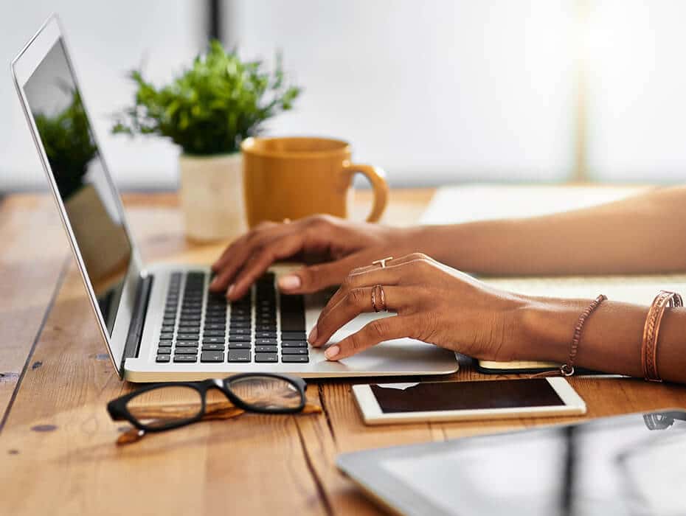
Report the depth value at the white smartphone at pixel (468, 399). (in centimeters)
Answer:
81.4 cm
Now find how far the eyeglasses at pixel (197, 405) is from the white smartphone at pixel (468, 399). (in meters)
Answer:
0.157 m
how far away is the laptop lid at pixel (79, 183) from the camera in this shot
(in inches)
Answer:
37.8 in
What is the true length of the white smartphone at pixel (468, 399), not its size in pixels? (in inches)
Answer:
5.1 in
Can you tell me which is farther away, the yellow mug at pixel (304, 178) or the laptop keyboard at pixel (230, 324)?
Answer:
the yellow mug
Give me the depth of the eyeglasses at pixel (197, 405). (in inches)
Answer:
31.6 in
